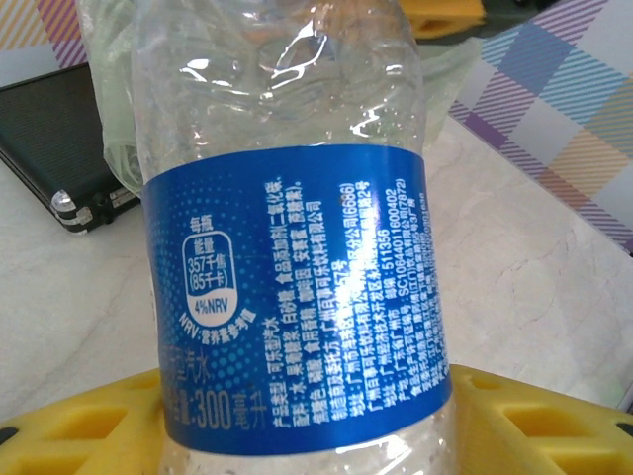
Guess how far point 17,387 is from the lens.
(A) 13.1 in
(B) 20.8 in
A
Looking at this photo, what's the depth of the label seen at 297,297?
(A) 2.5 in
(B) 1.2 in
A
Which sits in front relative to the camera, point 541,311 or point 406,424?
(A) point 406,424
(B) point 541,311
A
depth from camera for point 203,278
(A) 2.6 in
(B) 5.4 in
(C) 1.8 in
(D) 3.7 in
A
